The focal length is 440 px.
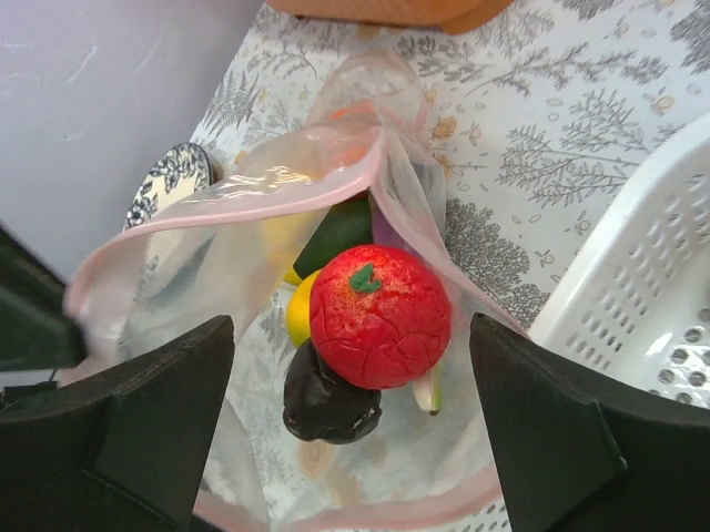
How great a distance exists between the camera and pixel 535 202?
285 mm

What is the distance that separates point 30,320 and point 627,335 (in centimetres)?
24.5

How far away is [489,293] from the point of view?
0.29m

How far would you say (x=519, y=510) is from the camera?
0.11m

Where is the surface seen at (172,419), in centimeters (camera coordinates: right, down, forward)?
(-4.2, 3.5, 10.0)

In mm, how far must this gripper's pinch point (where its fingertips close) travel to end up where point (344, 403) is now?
84

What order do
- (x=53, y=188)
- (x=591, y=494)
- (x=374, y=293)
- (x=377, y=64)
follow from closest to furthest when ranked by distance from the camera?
(x=591, y=494) → (x=374, y=293) → (x=377, y=64) → (x=53, y=188)

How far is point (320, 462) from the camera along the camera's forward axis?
0.34 metres

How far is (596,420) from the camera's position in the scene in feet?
0.24

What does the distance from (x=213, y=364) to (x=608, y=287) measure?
16.1cm

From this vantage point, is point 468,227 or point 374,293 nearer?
point 374,293

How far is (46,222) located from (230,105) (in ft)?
1.01

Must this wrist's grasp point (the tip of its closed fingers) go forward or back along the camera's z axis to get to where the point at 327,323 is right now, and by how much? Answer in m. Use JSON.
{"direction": "forward", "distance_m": 0.034}

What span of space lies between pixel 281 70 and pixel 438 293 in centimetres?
43.9

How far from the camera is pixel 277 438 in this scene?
0.37 meters

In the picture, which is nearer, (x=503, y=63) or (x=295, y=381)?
(x=295, y=381)

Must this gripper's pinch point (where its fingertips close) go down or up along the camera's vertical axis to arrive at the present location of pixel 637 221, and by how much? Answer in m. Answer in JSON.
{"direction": "up", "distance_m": 0.039}

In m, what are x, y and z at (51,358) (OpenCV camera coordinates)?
(-0.081, 0.023, 0.114)

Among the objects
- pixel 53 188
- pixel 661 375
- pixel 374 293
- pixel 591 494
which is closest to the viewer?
pixel 591 494

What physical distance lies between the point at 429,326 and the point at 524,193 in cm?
15.6

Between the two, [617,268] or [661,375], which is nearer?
[617,268]

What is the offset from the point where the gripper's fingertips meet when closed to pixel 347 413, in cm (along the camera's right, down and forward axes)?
(-0.2, 5.3, 7.1)

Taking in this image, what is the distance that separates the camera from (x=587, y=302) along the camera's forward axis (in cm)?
18.0

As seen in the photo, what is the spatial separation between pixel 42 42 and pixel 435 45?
0.47 meters

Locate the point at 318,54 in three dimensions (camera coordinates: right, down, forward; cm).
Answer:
(-4.1, -24.0, 48.2)

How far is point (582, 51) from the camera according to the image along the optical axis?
0.29 metres

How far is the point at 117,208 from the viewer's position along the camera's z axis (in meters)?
0.65
